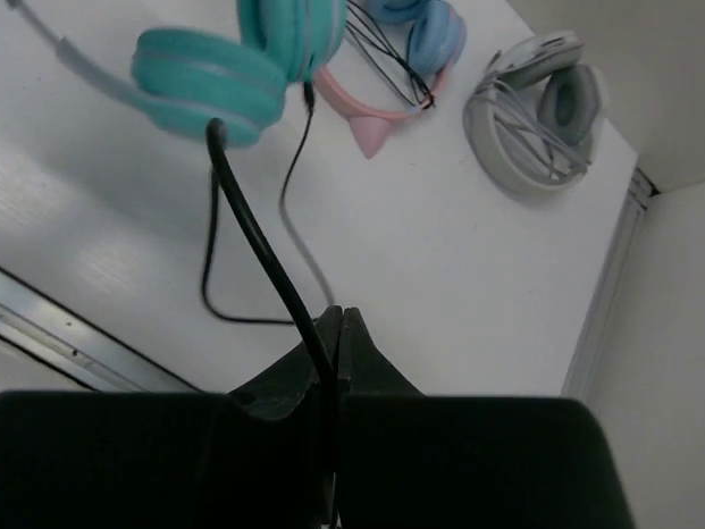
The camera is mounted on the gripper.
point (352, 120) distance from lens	505 millimetres
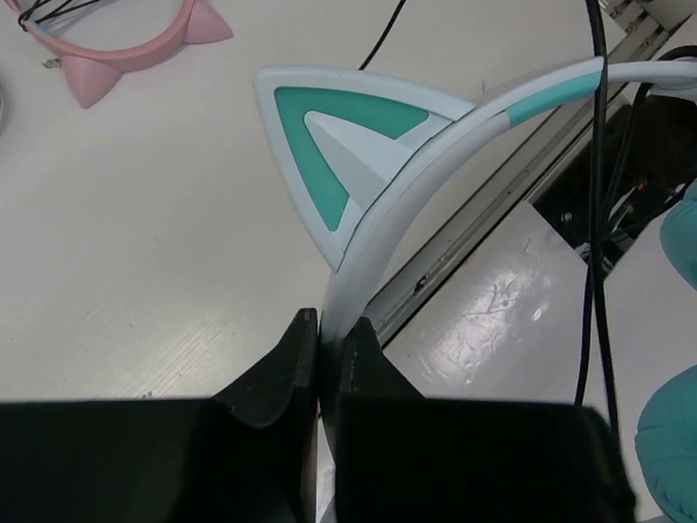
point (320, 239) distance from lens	118 millimetres
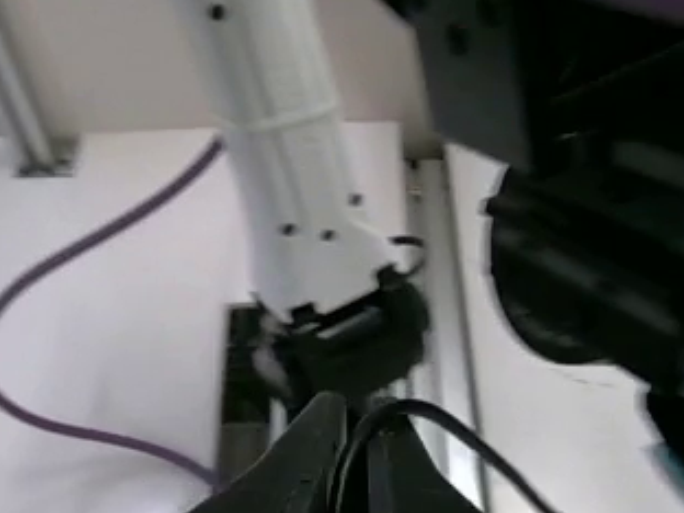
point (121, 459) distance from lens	549 millimetres
